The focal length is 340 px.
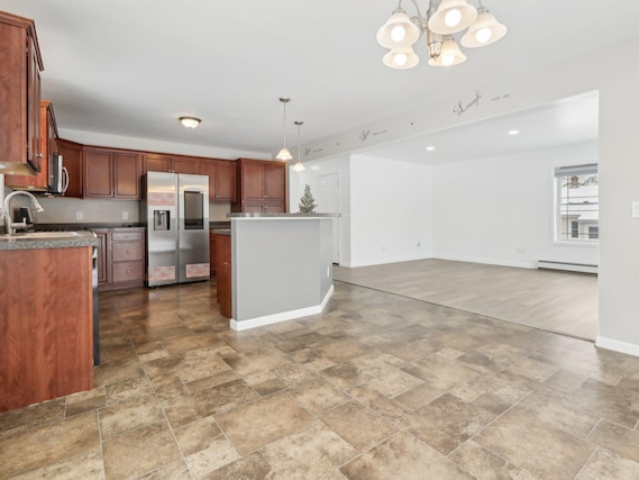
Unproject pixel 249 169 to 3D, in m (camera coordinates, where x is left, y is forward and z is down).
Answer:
(1.41, 6.82, -1.43)

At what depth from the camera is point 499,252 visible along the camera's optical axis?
763 centimetres

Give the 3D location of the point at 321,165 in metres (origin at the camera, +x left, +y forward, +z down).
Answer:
(-0.05, 7.65, -1.69)

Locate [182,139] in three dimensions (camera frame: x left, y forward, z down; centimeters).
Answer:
(259, 636, -189)

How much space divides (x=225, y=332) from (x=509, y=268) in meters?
6.30

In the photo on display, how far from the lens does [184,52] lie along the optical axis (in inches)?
120

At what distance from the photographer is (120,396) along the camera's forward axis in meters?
2.06

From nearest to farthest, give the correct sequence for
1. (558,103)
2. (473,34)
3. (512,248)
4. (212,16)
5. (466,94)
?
1. (473,34)
2. (212,16)
3. (558,103)
4. (466,94)
5. (512,248)

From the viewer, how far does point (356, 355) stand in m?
2.62

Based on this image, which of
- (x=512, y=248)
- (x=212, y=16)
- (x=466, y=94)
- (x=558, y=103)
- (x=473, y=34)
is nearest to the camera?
(x=473, y=34)

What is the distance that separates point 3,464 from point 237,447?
101cm

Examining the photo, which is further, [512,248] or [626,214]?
[512,248]

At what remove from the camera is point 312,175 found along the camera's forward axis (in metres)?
8.10

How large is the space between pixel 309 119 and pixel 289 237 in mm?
2475

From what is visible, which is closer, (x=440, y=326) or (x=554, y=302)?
(x=440, y=326)

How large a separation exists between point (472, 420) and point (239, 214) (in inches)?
93.2

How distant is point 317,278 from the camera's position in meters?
3.76

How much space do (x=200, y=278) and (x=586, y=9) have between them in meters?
5.75

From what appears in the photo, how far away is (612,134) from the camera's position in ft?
9.01

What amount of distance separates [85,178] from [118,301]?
7.48 feet

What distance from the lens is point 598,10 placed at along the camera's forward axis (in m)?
2.40

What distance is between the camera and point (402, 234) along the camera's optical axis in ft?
26.9

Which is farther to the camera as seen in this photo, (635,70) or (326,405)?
(635,70)
